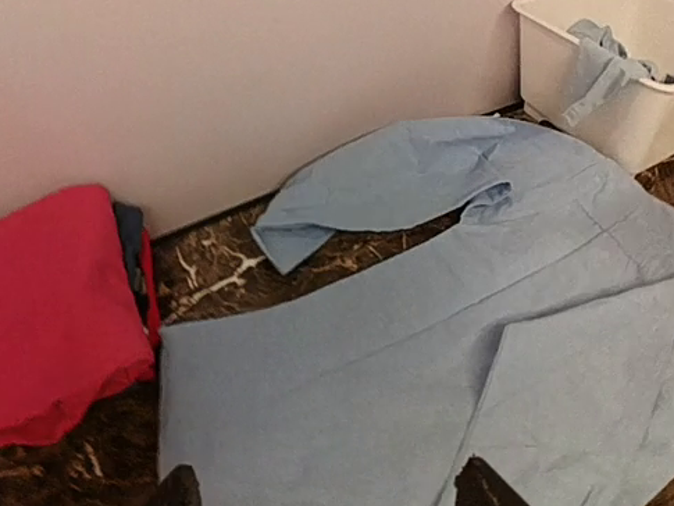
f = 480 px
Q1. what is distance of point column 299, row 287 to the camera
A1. about 51 cm

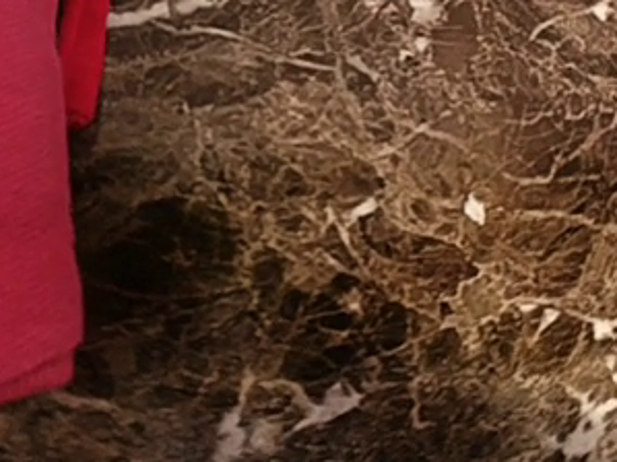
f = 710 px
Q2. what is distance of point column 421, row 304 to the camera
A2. about 21 cm

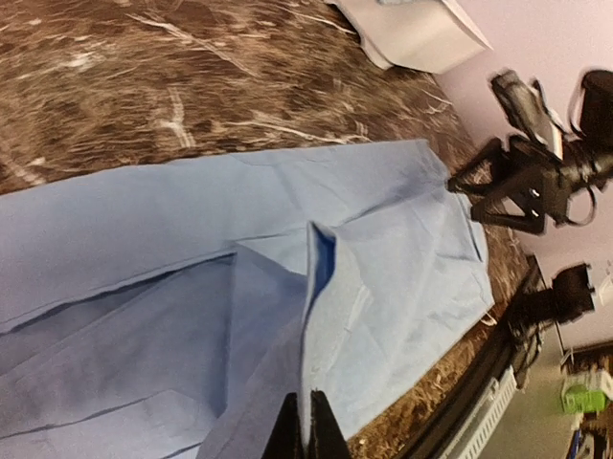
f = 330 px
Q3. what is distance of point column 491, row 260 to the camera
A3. about 50 cm

